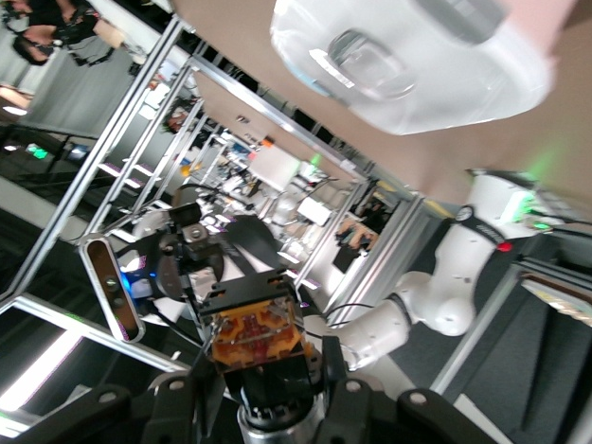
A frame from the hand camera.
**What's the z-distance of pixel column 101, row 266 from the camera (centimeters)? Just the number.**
33.4

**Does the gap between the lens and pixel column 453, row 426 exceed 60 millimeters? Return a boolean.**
true

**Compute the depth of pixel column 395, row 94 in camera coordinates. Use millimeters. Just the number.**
418

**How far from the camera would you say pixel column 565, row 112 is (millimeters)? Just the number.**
519

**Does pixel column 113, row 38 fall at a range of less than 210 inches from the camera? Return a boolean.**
true

